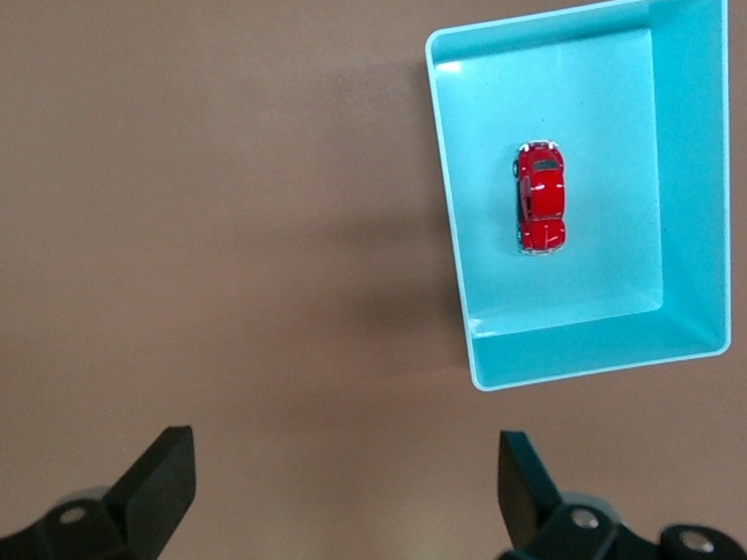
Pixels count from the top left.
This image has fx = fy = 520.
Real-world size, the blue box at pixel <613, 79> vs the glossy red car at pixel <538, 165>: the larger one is the blue box.
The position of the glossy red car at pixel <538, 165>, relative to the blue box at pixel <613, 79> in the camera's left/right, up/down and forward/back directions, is 7.9 cm left, 8.8 cm down and 1.4 cm back.
